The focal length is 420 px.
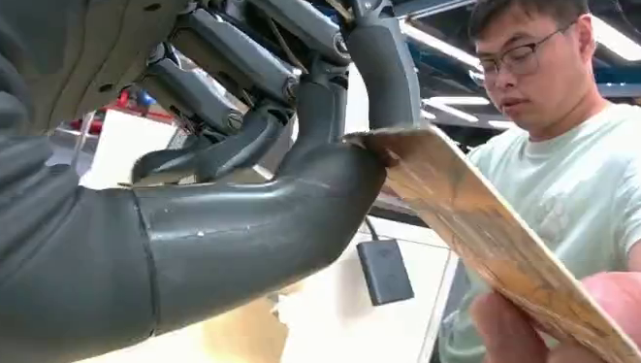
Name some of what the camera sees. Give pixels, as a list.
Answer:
- card (482, 236)

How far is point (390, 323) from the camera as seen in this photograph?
53.6 centimetres

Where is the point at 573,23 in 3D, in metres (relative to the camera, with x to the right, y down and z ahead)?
(0.346, -0.215, 0.543)

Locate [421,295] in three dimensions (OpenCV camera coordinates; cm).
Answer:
(13.3, 14.9, 54.7)

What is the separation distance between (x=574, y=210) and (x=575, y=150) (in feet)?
0.312

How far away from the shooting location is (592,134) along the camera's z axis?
588 mm

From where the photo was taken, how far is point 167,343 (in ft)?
1.979

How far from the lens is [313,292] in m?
0.493

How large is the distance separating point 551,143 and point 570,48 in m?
0.150

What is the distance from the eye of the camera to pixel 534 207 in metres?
0.622

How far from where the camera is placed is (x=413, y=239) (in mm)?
529

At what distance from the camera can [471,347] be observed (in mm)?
690

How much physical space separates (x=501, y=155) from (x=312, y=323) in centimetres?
45.0

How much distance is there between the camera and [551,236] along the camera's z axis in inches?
23.21
